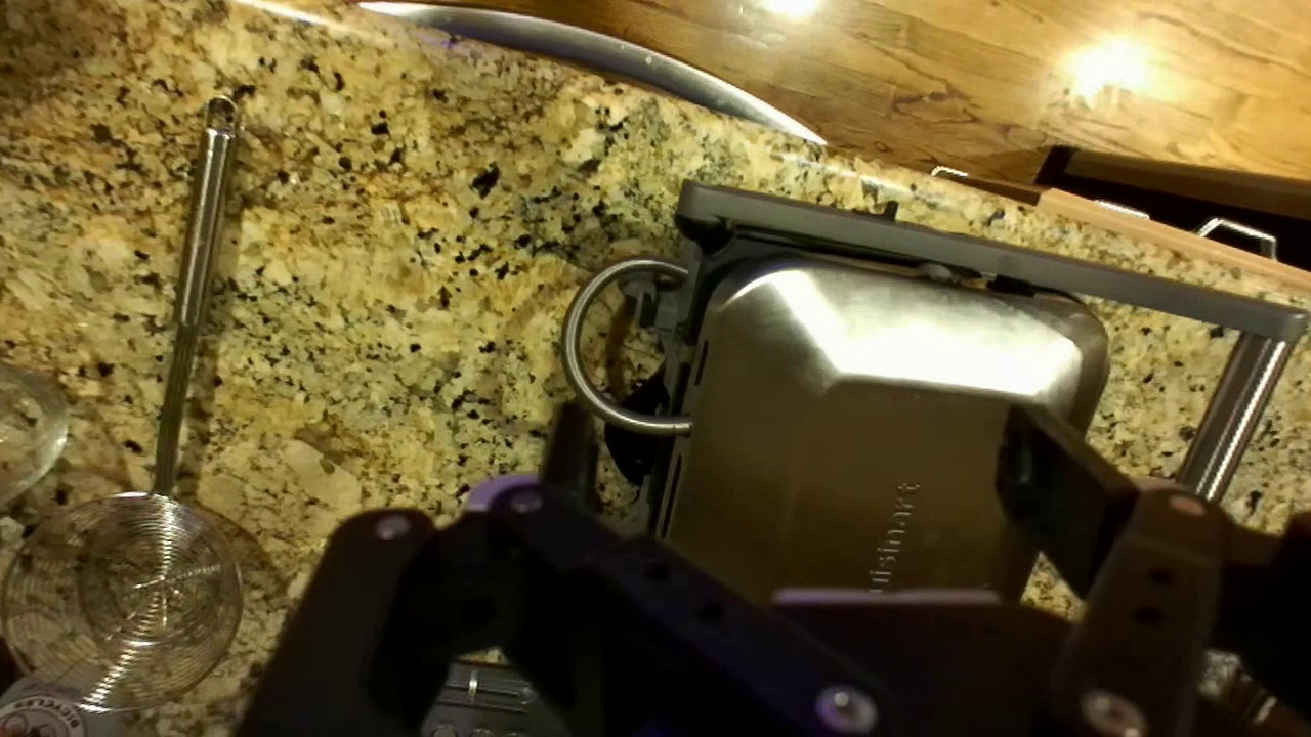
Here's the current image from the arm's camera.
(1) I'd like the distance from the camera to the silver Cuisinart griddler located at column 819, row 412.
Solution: ~36.4 cm
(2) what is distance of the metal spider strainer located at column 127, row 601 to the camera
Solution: ~53.0 cm
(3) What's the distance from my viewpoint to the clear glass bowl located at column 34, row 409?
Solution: ~47.0 cm
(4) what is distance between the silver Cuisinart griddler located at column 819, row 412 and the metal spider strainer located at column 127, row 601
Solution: ~50.3 cm
